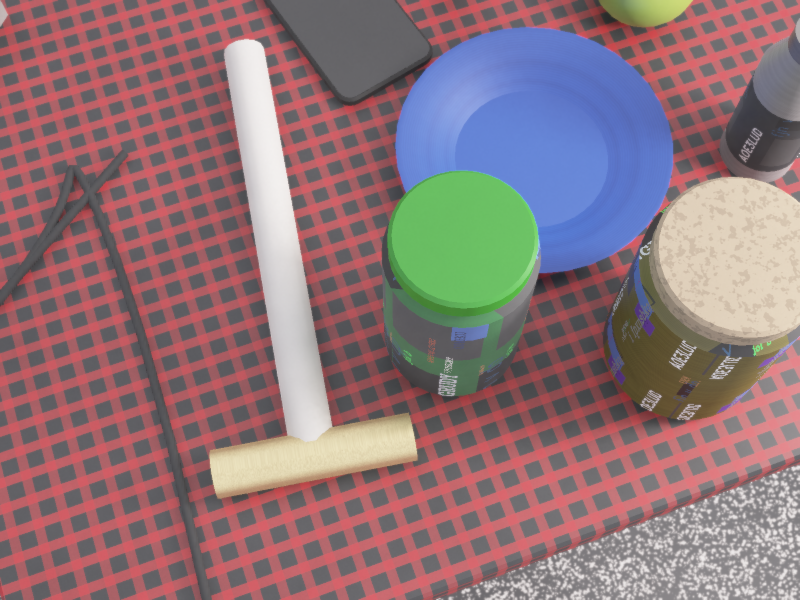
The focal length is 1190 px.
Operator: Using depth, how far is the plate at [545, 136] from the jar at [707, 299] in centimetres?
Robot: Around 21 cm.
Operator: For this image, is the jar at [707, 299] less than 100 cm away from the camera?
Robot: Yes.
Operator: What's the straight distance from the point at [787, 176] over to the hammer at [290, 321] in centimetres?
Robot: Around 32 cm.
Operator: What distance separates the point at [332, 33] from the point at [640, 409] in centimetres?
Robot: Around 30 cm.
Operator: camera to the point at [332, 33] distance pls
In centimetres, please.
Robot: Around 76 cm.
